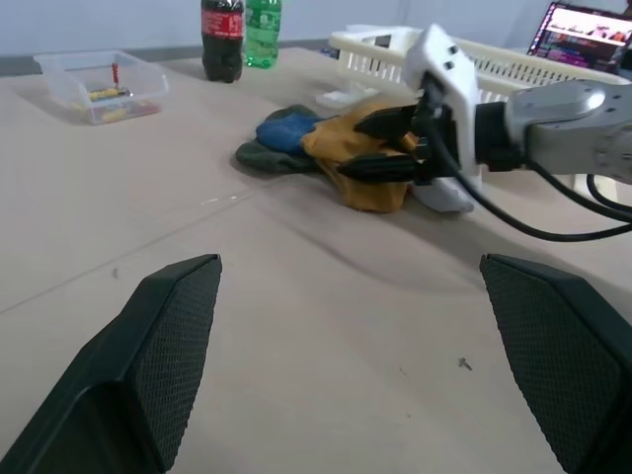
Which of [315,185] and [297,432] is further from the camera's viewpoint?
[315,185]

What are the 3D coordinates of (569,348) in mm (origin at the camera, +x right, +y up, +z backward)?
(45, -19, -67)

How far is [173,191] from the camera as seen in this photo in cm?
32.7

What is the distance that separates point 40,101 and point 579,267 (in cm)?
57.1

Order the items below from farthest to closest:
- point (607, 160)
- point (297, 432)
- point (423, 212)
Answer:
1. point (423, 212)
2. point (607, 160)
3. point (297, 432)

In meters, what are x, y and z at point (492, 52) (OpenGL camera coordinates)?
(0.276, 0.289, -0.596)

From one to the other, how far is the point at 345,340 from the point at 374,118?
0.741 feet

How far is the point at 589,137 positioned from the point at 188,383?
0.282 metres

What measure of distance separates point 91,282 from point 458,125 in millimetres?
264

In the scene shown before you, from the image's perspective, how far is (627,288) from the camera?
29.4 centimetres

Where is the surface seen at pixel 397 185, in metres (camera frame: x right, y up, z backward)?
(0.074, 0.048, -0.343)

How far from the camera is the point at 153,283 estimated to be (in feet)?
0.254

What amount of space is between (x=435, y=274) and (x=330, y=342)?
106 millimetres

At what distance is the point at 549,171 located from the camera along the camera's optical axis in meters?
0.276

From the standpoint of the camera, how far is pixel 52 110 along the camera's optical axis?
42.9 centimetres

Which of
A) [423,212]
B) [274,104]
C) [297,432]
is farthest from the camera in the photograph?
[274,104]

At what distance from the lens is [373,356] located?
214 mm

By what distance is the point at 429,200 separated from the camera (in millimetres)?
353

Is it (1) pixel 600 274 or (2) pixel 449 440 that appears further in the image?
(1) pixel 600 274

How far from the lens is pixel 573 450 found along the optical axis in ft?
0.215

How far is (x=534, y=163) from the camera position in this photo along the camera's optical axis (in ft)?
0.905

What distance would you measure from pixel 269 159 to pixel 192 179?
7.4 cm

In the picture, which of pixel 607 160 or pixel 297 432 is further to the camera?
pixel 607 160
